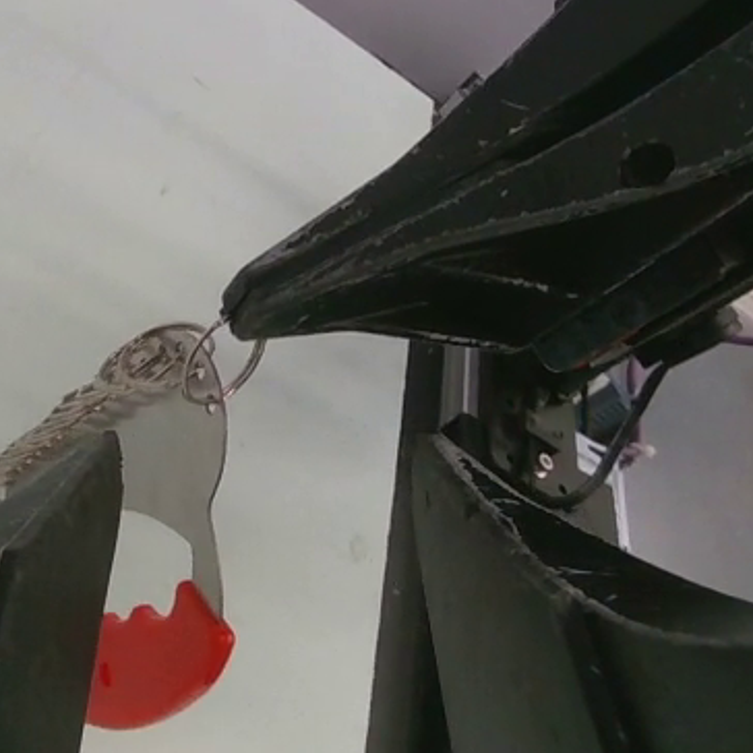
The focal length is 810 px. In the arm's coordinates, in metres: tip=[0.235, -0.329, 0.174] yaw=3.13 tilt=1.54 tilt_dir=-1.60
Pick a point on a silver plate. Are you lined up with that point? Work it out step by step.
Silver plate: pixel (187, 466)
Spot straight below the gripper: (9, 674)
Gap right in the picture ≈ 0.003 m
Gap up in the picture ≈ 0.017 m
Picture right, in the arm's axes = (cos(yaw), sin(yaw)) = (cos(3.13), sin(3.13)) = (-1.000, 0.012)
Picture up, in the arm's axes = (-sin(yaw), cos(yaw)) = (-0.012, -1.000)
Move = gap right × picture right + gap up × picture up = 0.003 × (-1.000, 0.012) + 0.017 × (-0.012, -1.000) = (-0.003, -0.017) m
Goal = tip + move = (0.235, -0.329) + (-0.003, -0.017) = (0.232, -0.346) m
Distance to move = √((-0.003)² + (-0.017)²) = 0.017 m
Lined up (within 0.02 m)? 0.017 < 0.02, so yes
